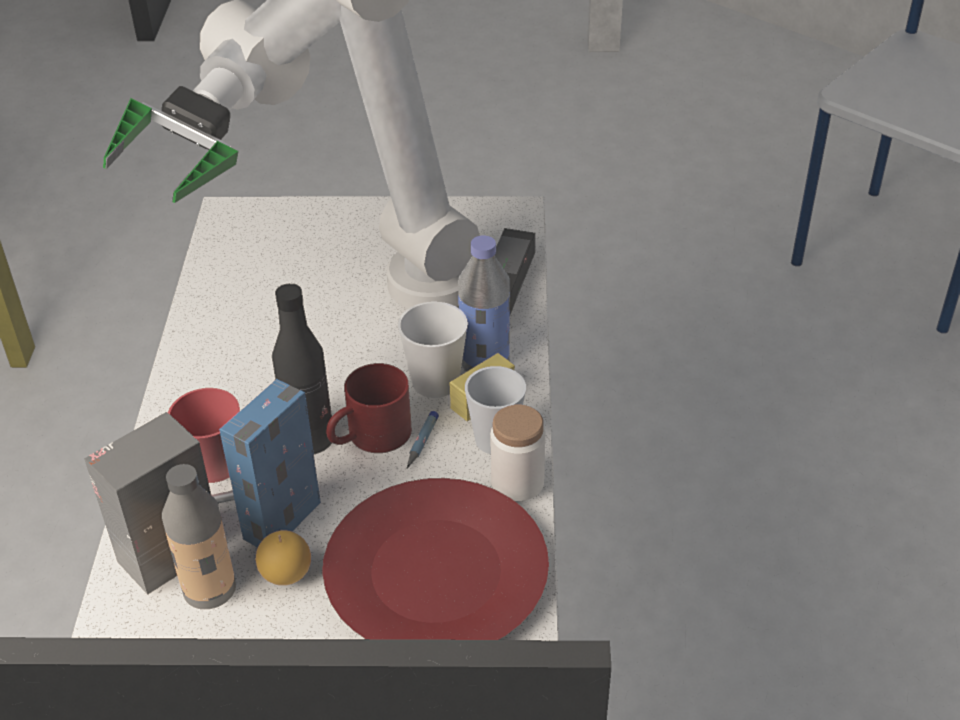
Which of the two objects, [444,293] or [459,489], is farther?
[444,293]

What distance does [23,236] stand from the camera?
10.691 feet

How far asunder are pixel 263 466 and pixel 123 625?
22.9 centimetres

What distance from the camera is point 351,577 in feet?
4.65

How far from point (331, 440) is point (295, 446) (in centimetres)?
12.5

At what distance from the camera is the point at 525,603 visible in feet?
4.53

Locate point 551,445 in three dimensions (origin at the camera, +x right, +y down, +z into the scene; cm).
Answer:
(8.7, 10.4, 157.5)

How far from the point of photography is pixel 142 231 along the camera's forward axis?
326.7cm

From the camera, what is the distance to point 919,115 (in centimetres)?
276.3

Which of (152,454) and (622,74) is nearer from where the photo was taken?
(152,454)

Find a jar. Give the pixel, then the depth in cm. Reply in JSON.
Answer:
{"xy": [518, 452], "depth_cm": 144.8}

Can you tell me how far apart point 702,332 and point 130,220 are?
4.824ft

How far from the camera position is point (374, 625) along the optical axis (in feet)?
4.48

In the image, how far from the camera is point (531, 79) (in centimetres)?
379.2

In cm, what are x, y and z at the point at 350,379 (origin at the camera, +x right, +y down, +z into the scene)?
(-15.6, 2.3, 155.9)

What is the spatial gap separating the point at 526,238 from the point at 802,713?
3.274ft

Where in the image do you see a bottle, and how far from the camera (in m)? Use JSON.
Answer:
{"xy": [197, 541], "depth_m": 1.326}

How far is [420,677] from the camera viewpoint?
31.92 inches
